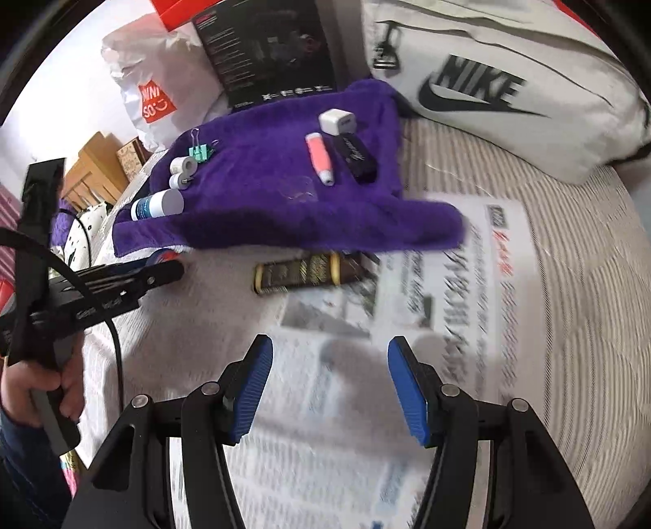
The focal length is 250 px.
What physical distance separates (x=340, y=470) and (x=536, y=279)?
0.568 ft

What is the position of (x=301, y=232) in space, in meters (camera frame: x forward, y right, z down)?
(0.170, -0.020, -0.031)

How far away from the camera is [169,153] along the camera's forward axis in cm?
29.6

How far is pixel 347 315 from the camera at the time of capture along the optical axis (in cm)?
15.6

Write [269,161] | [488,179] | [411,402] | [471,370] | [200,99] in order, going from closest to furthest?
[411,402], [471,370], [488,179], [269,161], [200,99]

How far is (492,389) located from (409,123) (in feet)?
0.930

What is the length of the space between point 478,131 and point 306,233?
223mm

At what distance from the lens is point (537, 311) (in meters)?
0.122

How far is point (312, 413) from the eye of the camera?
12.8 cm

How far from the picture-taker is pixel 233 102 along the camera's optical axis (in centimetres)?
36.5

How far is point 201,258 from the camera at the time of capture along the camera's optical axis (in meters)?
0.210

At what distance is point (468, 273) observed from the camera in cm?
14.8

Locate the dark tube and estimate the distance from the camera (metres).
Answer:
[305, 270], 0.167 metres

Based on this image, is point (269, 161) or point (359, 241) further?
point (269, 161)

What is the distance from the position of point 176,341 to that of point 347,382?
0.140 m

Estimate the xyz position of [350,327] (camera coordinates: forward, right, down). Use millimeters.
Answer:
(152, 12, 31)

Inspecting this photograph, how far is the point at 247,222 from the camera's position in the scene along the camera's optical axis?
0.175m

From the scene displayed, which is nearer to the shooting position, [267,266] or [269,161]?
[267,266]
